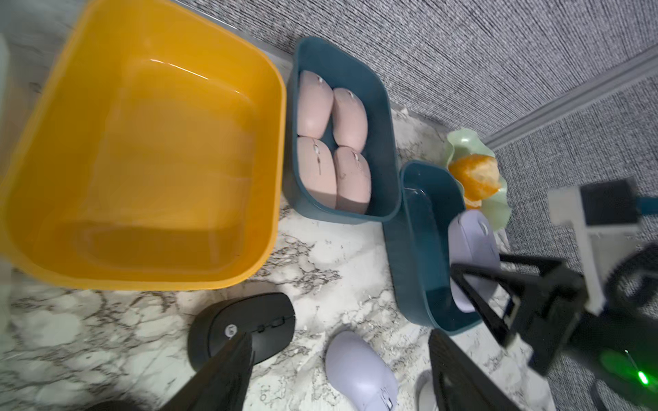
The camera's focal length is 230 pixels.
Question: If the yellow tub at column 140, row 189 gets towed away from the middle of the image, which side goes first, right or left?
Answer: left

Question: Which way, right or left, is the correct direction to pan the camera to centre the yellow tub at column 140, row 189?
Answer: left

